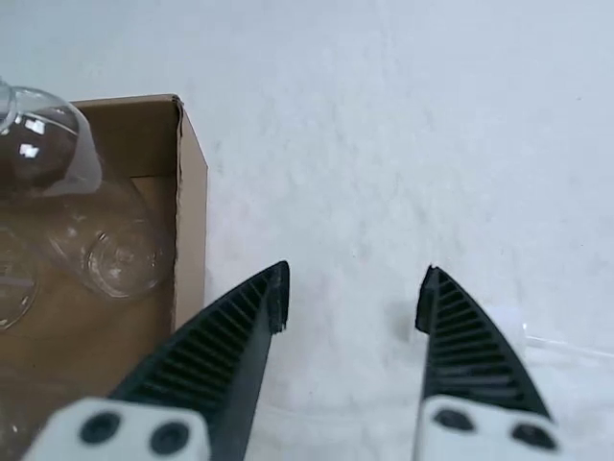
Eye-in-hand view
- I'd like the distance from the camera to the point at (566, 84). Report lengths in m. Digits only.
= 0.261
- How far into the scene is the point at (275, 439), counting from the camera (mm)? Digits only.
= 174
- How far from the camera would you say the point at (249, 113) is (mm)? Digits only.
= 253
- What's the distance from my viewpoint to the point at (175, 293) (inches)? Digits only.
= 6.3
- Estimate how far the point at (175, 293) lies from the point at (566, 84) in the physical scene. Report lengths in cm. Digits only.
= 25.2
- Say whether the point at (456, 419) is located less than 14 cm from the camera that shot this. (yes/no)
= Yes.
